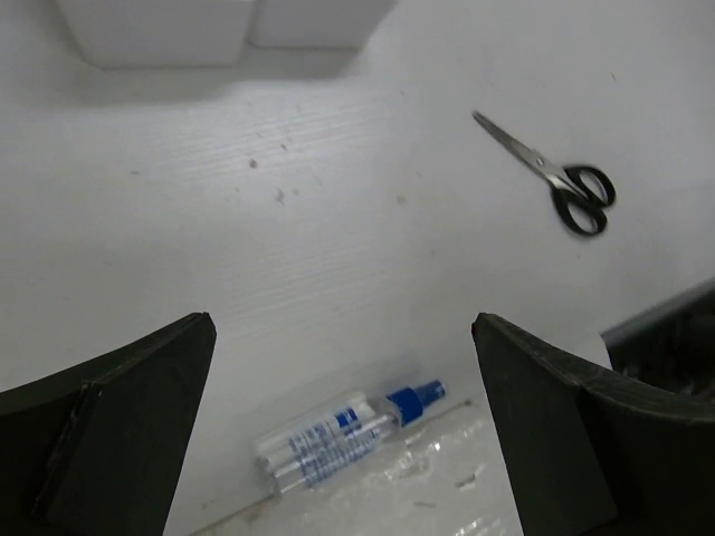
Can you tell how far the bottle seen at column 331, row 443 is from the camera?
0.281 metres
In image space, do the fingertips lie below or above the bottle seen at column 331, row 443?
above
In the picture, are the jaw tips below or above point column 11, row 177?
below
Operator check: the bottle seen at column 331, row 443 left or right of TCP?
left
